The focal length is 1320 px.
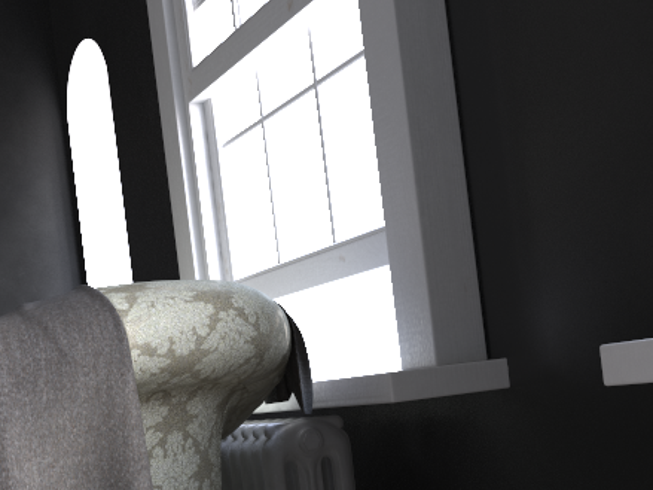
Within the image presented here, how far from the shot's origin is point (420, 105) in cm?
305

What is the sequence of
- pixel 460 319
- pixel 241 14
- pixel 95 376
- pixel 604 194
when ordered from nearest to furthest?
1. pixel 95 376
2. pixel 604 194
3. pixel 460 319
4. pixel 241 14

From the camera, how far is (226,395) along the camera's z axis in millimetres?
2753

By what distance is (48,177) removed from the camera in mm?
6650

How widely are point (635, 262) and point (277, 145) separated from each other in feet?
5.70

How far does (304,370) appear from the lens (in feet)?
9.46

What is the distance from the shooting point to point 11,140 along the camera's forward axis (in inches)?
260

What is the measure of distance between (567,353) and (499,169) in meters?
0.46

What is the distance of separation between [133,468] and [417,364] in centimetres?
100

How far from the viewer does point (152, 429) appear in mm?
2506

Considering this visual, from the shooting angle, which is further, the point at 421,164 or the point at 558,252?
the point at 421,164

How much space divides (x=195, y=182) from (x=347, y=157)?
1.07 meters

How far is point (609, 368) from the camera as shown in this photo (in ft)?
6.91

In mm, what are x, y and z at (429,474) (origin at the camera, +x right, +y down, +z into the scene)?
(263, 586, 3341)

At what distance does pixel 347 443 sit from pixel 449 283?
623 millimetres

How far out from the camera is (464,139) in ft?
10.1

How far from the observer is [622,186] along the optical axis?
254cm

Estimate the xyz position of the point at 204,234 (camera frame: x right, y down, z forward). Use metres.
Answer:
(-0.41, -0.03, 4.50)

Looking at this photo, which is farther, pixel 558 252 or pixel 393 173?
pixel 393 173

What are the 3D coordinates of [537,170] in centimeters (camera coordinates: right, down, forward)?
(44, -15, 281)

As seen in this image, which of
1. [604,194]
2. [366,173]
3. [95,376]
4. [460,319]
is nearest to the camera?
[95,376]

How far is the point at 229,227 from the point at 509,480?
5.76 feet
